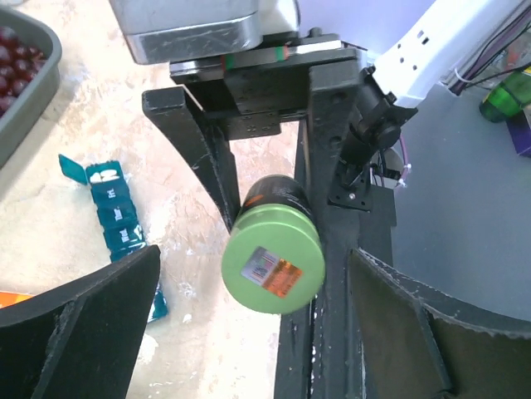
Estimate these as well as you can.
The left/right displacement of the green pill bottle at column 274, row 259 relative to the tool tip is 1.0 centimeters right.
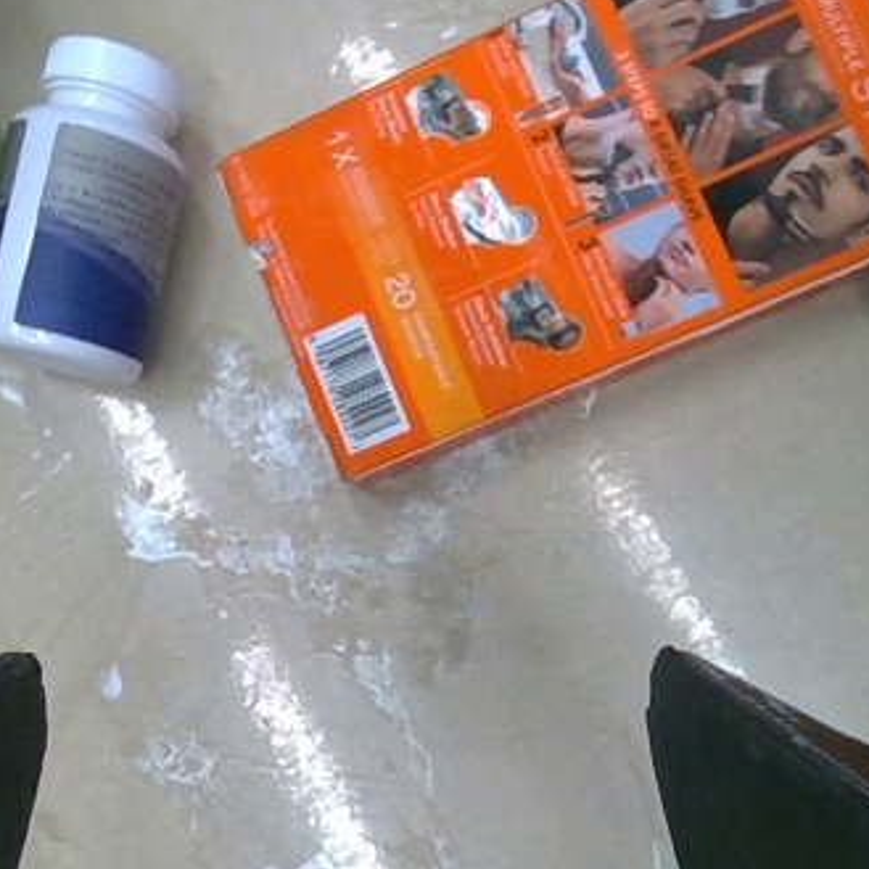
The left/right displacement of the cap at column 96, row 59 relative to the tool tip is 6.8 centimeters left.
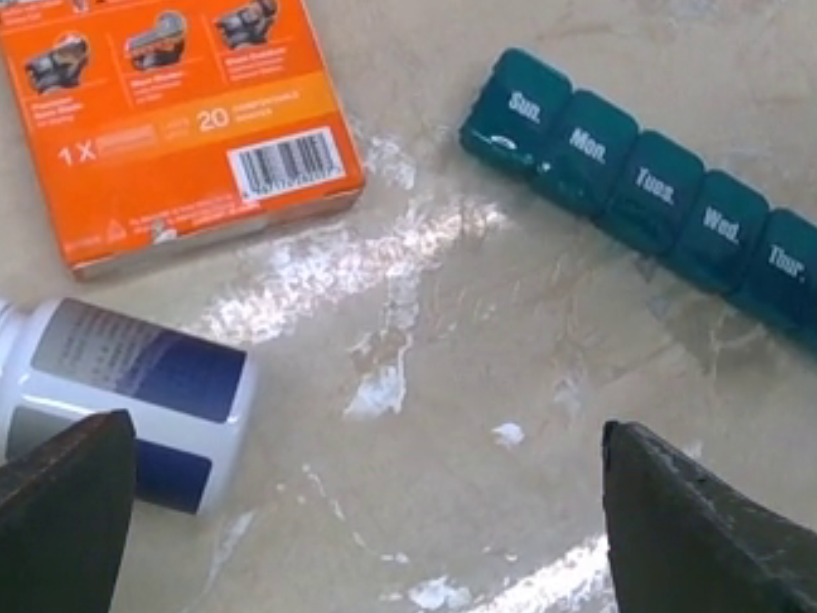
The left/right displacement of the teal pill-organizer strip at column 545, row 132 relative to the tool tip is 5.4 centimeters right.
